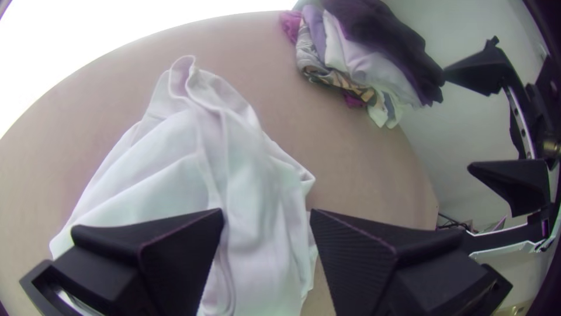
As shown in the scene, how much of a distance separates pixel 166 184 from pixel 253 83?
21.4cm

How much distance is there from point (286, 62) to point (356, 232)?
0.341m

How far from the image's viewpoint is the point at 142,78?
21.0 centimetres

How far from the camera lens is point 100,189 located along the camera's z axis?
0.131 metres

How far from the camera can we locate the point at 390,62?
0.290 metres

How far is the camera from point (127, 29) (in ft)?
0.735

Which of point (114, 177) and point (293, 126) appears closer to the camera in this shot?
point (114, 177)

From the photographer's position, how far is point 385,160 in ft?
1.223

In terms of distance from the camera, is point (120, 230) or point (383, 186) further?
point (383, 186)

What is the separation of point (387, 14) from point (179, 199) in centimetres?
46.4

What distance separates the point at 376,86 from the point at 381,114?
0.069 m

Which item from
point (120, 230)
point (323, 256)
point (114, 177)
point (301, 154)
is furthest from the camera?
point (301, 154)

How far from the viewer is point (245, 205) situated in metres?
0.111

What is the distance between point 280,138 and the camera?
270 millimetres

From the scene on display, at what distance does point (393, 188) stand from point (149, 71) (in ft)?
1.565

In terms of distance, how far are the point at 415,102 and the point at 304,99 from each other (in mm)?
278

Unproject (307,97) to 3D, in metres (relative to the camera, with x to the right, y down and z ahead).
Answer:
(0.070, -0.109, 0.323)

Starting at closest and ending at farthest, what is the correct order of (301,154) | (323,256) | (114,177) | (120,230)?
(120,230) → (323,256) → (114,177) → (301,154)

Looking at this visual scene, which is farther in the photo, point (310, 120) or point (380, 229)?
point (310, 120)

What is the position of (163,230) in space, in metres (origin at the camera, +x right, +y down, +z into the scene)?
(-0.036, 0.024, 0.061)

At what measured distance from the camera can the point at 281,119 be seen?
0.281 m

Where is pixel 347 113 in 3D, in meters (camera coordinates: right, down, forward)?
(0.158, -0.093, 0.360)

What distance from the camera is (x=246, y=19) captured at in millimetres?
337
